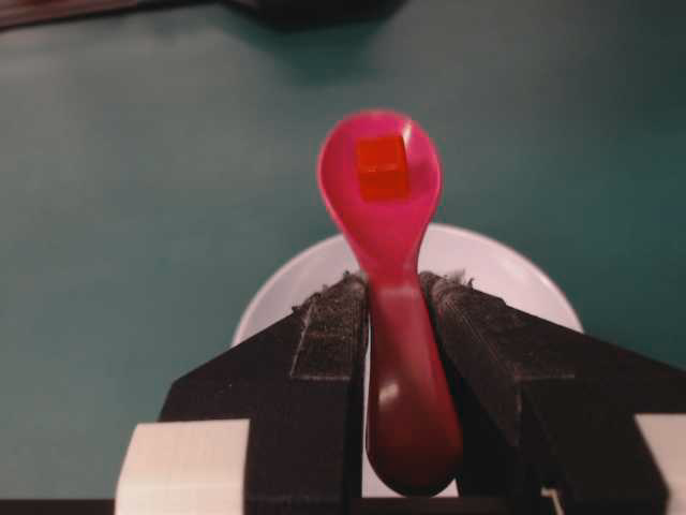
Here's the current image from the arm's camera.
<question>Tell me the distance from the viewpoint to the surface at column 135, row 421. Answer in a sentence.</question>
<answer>Along the camera's viewing axis, the surface at column 135, row 421 is 36.7 centimetres out.</answer>
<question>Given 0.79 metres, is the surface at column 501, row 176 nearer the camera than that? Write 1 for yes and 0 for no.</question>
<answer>1</answer>
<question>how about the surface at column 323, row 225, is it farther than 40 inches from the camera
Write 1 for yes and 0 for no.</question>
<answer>0</answer>
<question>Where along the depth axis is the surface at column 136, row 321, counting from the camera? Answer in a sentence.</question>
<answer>Measured from the camera, the surface at column 136, row 321 is 40.9 centimetres away.</answer>
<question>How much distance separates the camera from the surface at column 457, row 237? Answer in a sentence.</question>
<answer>The camera is separated from the surface at column 457, row 237 by 34.6 centimetres.</answer>
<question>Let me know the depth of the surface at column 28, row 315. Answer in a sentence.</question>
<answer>In camera coordinates, the surface at column 28, row 315 has a depth of 41.8 centimetres.</answer>
